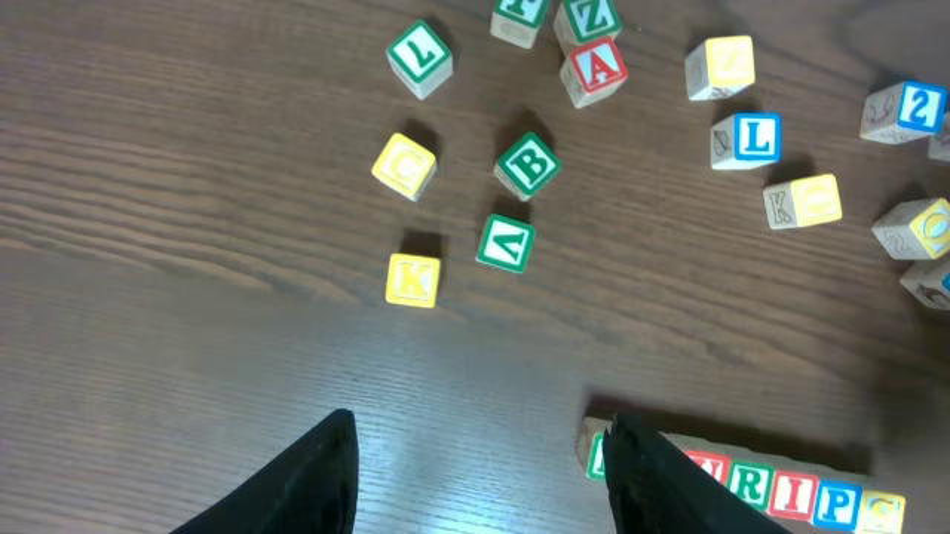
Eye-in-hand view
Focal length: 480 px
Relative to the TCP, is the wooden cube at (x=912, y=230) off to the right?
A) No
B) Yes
B

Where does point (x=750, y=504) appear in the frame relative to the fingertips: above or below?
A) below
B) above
A

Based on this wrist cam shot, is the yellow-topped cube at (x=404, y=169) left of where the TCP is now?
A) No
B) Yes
B

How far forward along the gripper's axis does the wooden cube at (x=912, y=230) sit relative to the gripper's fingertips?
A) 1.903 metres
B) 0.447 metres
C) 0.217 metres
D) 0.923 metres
C

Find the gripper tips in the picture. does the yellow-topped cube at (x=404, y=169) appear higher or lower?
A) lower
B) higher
B

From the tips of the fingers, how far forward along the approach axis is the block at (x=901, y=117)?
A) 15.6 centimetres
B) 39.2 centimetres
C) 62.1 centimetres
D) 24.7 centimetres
D

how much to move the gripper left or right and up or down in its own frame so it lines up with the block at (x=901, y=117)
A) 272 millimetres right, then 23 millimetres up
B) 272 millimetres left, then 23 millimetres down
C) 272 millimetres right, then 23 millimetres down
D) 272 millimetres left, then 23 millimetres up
A

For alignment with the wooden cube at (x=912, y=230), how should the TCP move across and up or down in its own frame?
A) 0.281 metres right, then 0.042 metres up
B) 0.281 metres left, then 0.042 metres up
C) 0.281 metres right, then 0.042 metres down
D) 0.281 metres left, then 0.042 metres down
C

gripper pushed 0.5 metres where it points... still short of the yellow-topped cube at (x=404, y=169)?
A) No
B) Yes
A

